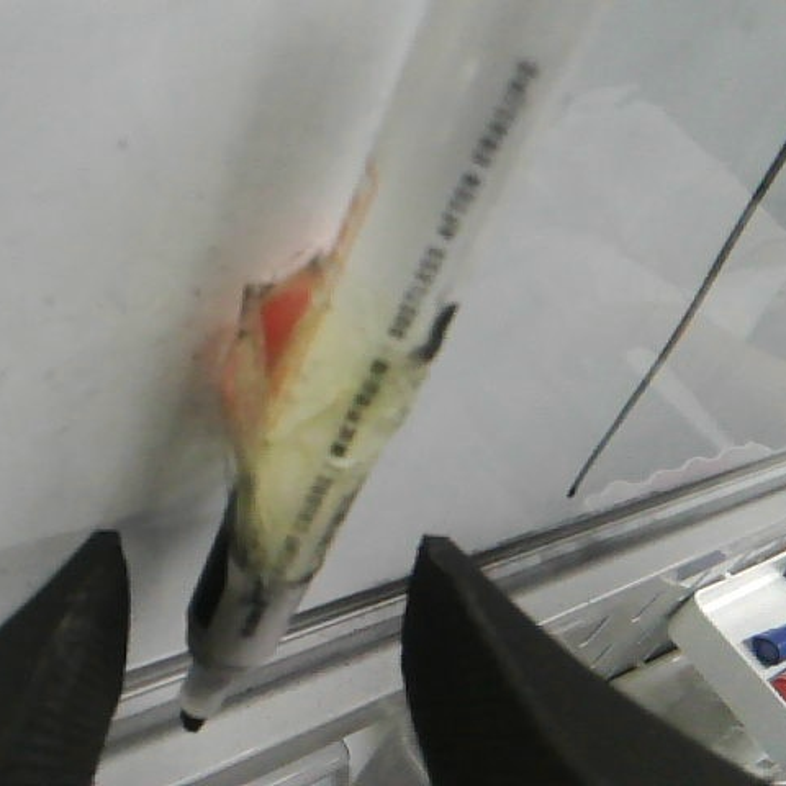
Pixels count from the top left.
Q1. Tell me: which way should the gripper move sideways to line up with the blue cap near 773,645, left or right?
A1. right

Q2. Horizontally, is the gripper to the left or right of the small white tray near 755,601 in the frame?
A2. left

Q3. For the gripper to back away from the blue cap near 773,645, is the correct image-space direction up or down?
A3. up

